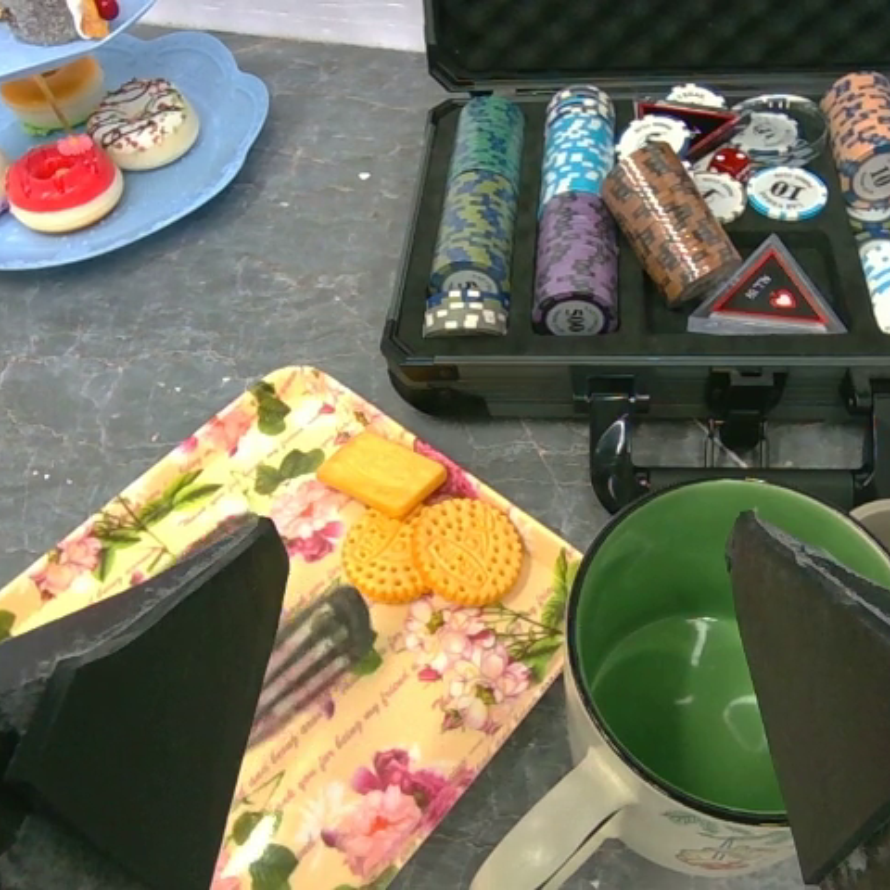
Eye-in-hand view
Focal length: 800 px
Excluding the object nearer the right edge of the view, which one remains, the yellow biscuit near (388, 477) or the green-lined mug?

the yellow biscuit

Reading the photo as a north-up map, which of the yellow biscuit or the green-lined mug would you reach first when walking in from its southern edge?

the green-lined mug

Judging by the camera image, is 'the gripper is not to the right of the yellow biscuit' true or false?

false

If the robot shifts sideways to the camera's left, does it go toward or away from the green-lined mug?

away from

